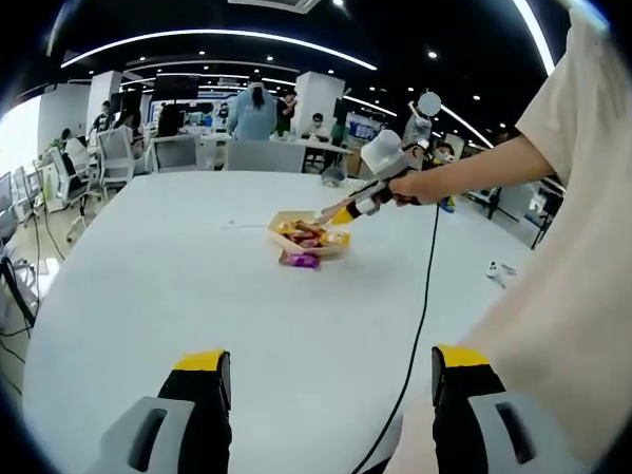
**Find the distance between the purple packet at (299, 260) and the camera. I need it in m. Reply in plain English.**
0.458 m.

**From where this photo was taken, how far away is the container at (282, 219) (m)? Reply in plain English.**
The container at (282, 219) sits about 0.602 m away.

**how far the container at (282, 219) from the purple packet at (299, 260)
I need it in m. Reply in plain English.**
roughly 0.182 m

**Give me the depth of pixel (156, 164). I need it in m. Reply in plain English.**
It's about 1.436 m away.

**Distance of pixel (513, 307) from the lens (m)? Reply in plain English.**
It's about 0.443 m away.

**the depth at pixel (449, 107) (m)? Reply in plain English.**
Estimated at 4.216 m.

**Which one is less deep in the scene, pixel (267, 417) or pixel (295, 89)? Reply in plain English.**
It looks like pixel (267, 417) is nearer.

